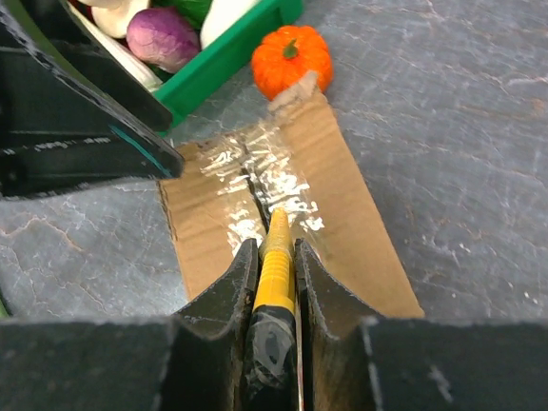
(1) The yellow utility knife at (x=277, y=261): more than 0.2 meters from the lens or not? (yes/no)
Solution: No.
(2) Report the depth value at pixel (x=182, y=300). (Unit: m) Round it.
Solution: Roughly 0.35 meters.
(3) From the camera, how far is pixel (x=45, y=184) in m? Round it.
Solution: Roughly 0.17 meters from the viewpoint.
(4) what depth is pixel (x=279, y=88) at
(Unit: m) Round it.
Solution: Pixel (x=279, y=88) sits about 0.34 meters away.
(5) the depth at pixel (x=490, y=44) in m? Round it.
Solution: Roughly 0.36 meters.
